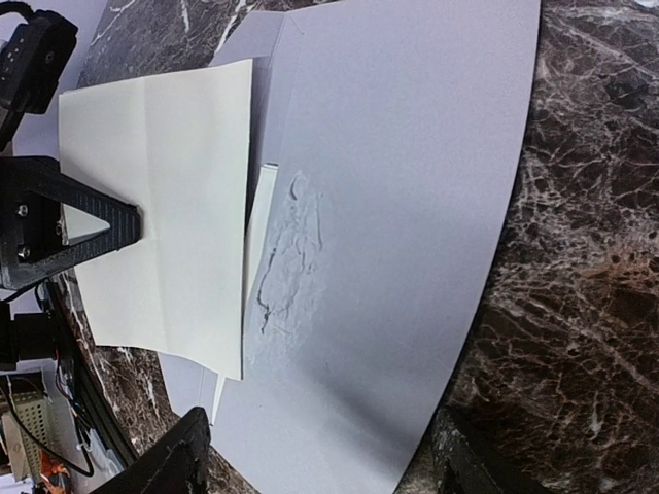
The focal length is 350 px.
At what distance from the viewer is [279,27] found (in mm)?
142

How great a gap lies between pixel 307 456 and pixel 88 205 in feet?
0.483

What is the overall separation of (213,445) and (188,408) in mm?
26

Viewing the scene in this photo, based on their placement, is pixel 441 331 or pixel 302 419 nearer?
pixel 441 331

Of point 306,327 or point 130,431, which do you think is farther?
point 130,431

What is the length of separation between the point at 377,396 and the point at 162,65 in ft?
0.813

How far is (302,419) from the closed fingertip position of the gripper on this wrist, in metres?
0.036

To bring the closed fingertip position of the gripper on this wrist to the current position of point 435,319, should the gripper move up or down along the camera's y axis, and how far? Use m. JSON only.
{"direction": "up", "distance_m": 0.031}

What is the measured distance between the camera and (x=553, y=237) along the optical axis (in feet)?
0.258

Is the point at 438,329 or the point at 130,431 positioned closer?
the point at 438,329

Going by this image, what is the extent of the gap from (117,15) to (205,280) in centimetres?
40.0

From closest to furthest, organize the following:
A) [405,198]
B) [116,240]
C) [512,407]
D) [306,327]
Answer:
1. [512,407]
2. [405,198]
3. [306,327]
4. [116,240]

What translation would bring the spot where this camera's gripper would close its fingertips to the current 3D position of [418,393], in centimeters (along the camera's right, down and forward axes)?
(3.0, -0.7, 0.5)

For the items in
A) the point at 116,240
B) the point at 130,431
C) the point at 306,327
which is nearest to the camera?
the point at 306,327

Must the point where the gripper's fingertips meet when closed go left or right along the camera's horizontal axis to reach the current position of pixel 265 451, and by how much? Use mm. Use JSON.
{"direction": "left", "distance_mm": 25}

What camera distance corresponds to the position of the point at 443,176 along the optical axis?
9.7cm

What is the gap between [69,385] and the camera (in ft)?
1.097

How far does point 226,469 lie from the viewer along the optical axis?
15.8cm

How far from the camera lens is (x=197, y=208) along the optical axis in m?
0.149

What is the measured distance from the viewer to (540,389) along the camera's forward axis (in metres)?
0.078

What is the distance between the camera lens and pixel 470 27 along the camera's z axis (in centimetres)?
9.1

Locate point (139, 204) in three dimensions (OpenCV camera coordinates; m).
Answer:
(-0.085, -0.021, 0.151)

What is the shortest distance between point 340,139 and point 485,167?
52mm

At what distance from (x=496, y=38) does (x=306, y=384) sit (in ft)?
0.444

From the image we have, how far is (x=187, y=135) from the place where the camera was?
0.470ft

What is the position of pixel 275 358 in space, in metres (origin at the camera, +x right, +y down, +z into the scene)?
(-0.018, 0.044, 0.134)

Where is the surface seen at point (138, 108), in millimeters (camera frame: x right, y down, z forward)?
(-83, -64, 139)
